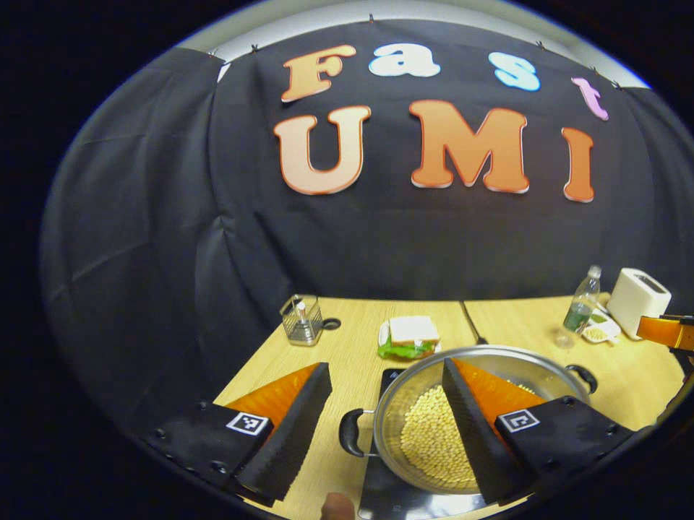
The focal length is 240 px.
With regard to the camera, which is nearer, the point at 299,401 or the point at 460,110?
the point at 299,401

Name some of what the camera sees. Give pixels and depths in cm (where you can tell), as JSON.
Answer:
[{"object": "steel pot", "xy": [395, 404], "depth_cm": 22.7}, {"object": "black induction cooktop", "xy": [379, 492]}]

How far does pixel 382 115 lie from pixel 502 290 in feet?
2.365

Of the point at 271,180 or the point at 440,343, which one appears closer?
the point at 440,343

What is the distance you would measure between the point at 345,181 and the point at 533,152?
0.574m

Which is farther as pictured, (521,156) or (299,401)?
(521,156)

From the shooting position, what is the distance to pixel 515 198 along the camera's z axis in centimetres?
50.2

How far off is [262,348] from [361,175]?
0.595 metres

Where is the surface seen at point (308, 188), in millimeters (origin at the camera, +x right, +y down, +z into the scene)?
(-126, -253, 686)

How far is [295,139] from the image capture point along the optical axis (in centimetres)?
62.9

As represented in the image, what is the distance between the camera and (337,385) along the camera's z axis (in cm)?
39.1

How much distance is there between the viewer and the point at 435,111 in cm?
47.9

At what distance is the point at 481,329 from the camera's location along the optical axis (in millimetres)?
492

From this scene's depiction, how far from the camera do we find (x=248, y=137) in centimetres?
66.9

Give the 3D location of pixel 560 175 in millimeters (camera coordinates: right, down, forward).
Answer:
(609, -291, 410)

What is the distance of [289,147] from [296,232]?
32.6 centimetres

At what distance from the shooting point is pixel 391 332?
49.8cm

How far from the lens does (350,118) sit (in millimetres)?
558
